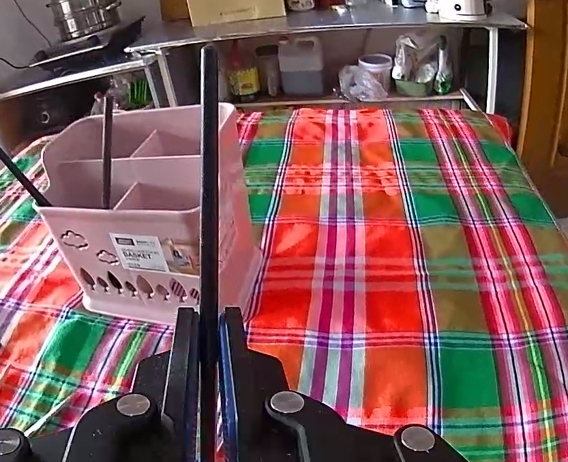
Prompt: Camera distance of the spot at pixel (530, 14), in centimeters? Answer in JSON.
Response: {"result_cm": 96.6}

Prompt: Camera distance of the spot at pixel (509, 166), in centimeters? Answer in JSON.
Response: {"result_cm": 44.2}

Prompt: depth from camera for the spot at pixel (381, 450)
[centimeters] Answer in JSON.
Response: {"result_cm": 7.1}

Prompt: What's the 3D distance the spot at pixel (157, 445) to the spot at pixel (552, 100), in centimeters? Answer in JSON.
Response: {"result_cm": 145.4}

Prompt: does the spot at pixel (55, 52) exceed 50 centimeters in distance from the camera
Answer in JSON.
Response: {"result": true}

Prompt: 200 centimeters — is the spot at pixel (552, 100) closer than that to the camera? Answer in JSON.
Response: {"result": true}

